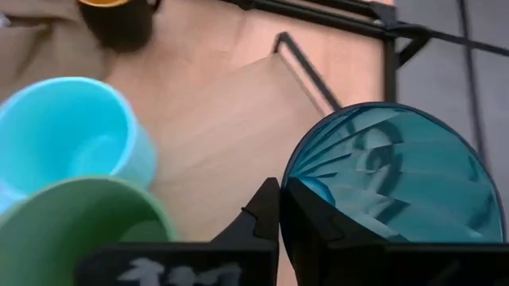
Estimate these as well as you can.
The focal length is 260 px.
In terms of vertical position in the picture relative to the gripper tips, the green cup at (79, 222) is further down.
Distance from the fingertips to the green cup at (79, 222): 0.14 metres.
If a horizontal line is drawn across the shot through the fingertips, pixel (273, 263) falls below it.
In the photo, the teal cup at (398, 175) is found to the right of the gripper.
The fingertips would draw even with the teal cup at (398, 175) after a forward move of 0.02 metres.
